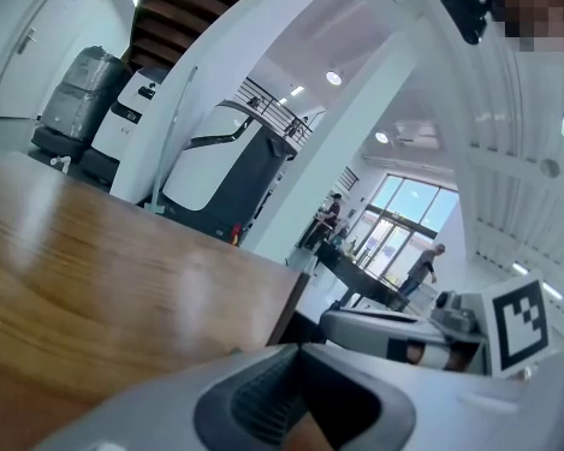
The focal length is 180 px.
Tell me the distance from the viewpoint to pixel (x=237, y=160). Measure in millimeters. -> 1183
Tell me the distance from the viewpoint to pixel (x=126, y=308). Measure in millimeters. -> 160
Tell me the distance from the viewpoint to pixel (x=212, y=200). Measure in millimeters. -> 1196
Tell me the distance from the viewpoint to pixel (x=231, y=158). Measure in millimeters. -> 1169
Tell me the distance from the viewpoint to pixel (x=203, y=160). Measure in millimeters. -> 1131
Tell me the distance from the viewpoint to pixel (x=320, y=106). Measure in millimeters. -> 5804
